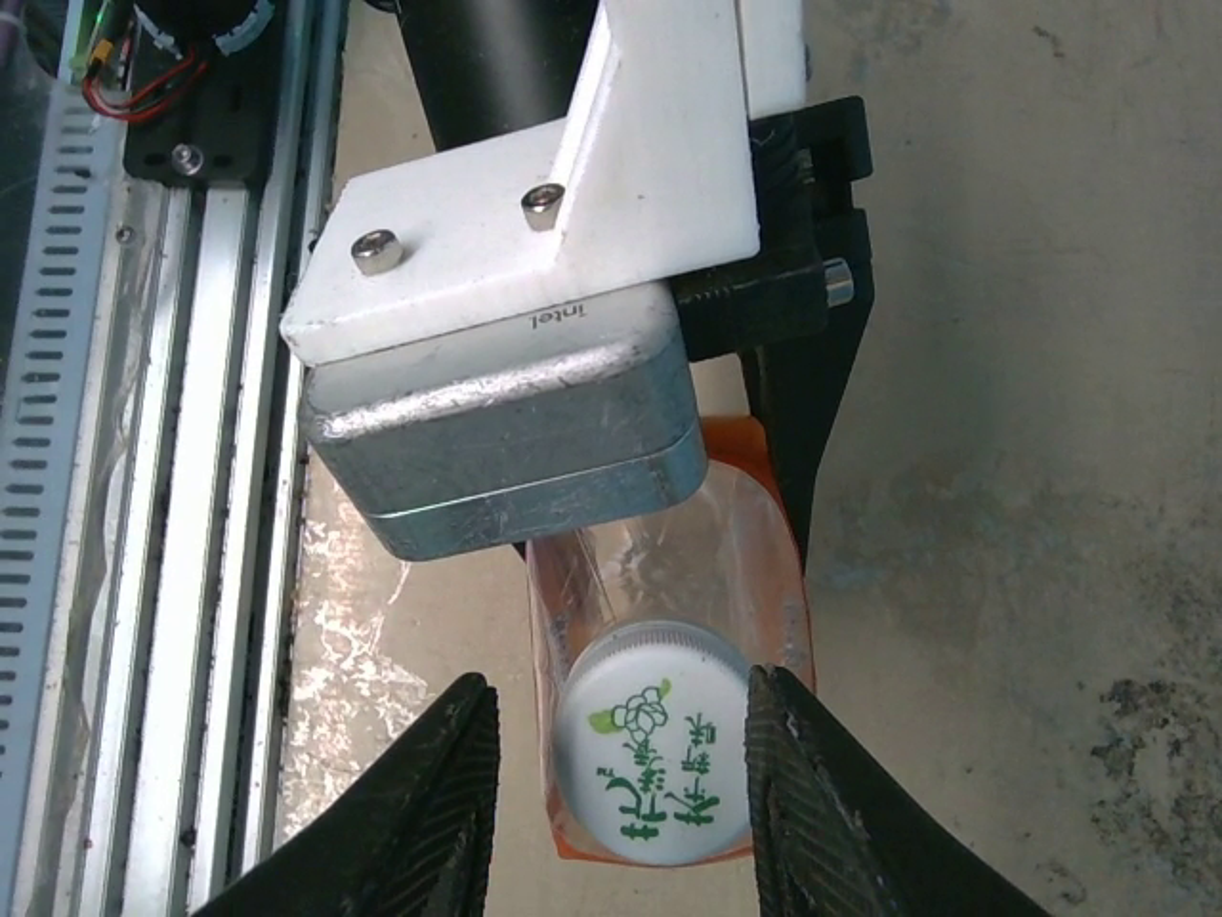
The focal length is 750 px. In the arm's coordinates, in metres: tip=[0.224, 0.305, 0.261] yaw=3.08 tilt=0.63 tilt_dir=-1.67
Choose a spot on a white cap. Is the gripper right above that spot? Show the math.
White cap: pixel (653, 761)
Going straight down, the gripper lands at: (622, 707)
Offset right in the image ≈ 0.004 m
Offset up in the image ≈ -0.007 m
Image right, in the arm's axes = (cos(yaw), sin(yaw)) = (cos(3.08), sin(3.08)) = (-0.998, 0.062)
Image up, in the arm's axes = (-sin(yaw), cos(yaw)) = (-0.062, -0.998)
Move = offset right × image right + offset up × image up = 0.004 × (-0.998, 0.062) + (-0.007) × (-0.062, -0.998) = (-0.004, 0.007) m
New position = tip + move = (0.224, 0.305) + (-0.004, 0.007) = (0.220, 0.312) m
Distance to move = √((-0.004)² + 0.007²) = 0.008 m
Lined up (within 0.02 m)? 0.008 < 0.02, so yes
